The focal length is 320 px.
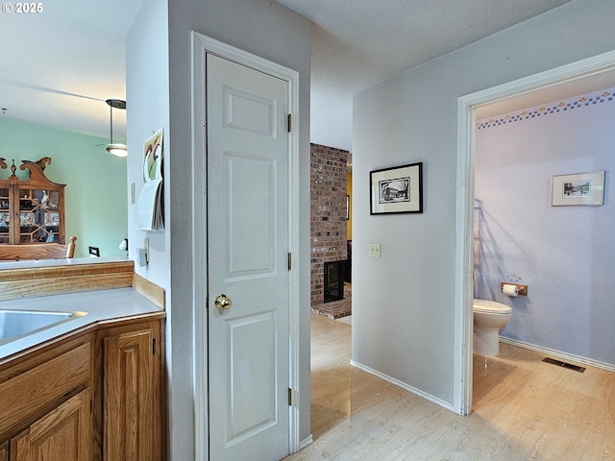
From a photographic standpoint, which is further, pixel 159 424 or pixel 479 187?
pixel 479 187

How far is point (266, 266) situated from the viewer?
62.9 inches

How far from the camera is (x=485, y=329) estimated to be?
113 inches

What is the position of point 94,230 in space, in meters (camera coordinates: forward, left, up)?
(4.60, 3.04, 0.01)

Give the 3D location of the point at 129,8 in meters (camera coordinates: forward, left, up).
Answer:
(1.66, 0.92, 1.14)

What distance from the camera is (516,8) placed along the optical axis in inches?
65.2

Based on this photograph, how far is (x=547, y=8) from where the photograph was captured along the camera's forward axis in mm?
1650

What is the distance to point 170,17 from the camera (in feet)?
4.25

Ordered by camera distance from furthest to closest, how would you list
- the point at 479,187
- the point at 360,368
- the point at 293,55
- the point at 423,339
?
the point at 479,187, the point at 360,368, the point at 423,339, the point at 293,55

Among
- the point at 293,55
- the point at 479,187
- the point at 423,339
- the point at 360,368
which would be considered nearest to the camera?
the point at 293,55

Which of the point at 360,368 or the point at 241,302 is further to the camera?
the point at 360,368

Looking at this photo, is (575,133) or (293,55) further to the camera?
(575,133)

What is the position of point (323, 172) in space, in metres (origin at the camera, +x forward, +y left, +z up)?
(4.70, -0.23, 0.85)

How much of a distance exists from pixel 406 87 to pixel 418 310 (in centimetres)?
162

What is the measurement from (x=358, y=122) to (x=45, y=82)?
8.61 feet

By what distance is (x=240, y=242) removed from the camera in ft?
4.95

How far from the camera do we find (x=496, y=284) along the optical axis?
3.32 meters

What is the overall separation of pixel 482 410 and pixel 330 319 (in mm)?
2274

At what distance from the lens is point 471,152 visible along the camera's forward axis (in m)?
2.03

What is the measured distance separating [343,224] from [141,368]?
3936 mm

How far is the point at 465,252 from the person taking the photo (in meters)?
2.03

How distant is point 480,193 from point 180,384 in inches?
131

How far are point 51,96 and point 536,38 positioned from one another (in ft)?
12.7
